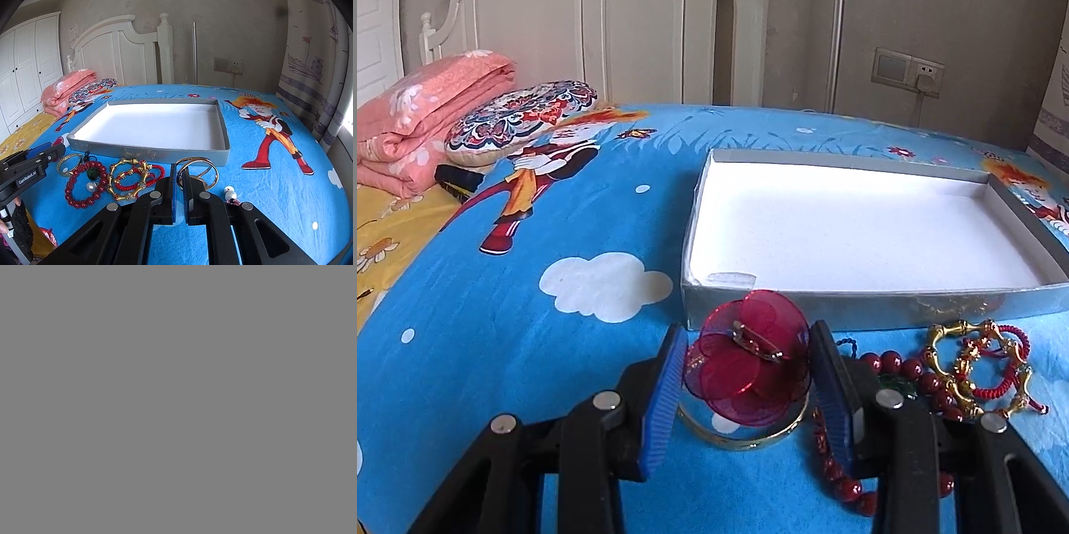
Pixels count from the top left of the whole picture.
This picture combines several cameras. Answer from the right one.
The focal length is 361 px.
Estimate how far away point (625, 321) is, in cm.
18.9
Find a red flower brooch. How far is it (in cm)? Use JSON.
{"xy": [751, 362], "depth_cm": 11.0}
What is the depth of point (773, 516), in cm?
11.1
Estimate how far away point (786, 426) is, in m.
0.139
